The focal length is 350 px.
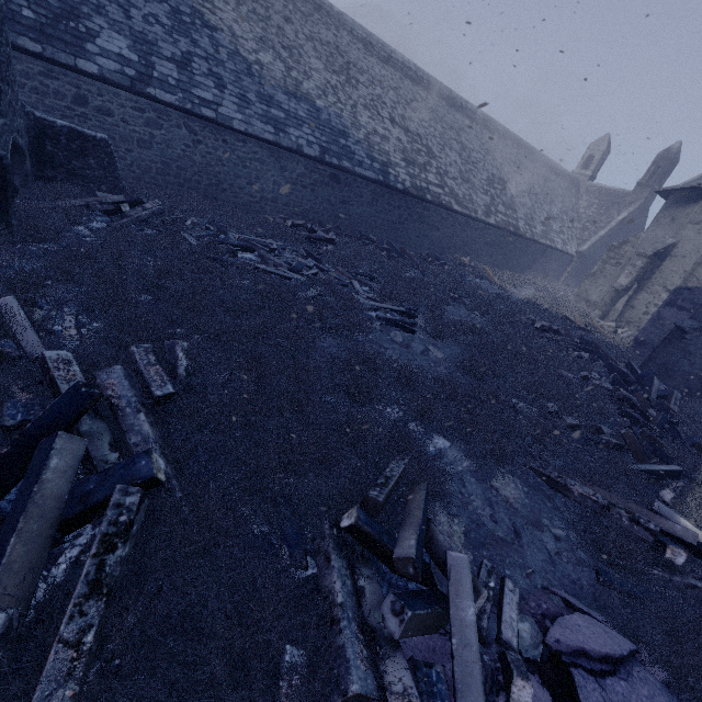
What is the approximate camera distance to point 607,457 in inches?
222

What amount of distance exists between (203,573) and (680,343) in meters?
13.8

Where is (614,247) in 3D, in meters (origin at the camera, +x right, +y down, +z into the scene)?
(15.02, -5.90, 19.98)

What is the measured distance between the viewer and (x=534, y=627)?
3.02 metres

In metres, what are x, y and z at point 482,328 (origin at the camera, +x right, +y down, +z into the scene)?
(3.40, -0.58, 9.11)

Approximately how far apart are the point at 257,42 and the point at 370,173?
617 centimetres

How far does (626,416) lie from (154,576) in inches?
373

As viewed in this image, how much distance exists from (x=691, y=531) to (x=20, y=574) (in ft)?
21.3

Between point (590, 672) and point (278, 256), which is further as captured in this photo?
point (278, 256)

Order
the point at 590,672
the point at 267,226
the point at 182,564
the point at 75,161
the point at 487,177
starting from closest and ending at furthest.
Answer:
1. the point at 182,564
2. the point at 590,672
3. the point at 75,161
4. the point at 267,226
5. the point at 487,177

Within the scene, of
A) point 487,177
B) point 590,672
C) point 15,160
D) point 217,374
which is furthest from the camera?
point 487,177

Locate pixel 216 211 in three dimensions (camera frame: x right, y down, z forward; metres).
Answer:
(-4.43, -4.61, 11.58)

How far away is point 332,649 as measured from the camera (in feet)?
7.18

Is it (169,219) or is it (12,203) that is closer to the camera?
(12,203)

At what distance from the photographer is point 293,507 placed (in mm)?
3059

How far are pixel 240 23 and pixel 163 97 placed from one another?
17.5 feet

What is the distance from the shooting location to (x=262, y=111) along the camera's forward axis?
12492 mm

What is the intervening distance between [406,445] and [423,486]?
0.59 meters

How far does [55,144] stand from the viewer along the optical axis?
807 centimetres

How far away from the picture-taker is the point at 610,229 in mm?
28688

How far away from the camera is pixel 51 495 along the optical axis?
2270 millimetres

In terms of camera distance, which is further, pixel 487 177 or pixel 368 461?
pixel 487 177

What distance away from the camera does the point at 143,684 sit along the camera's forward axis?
1888 millimetres
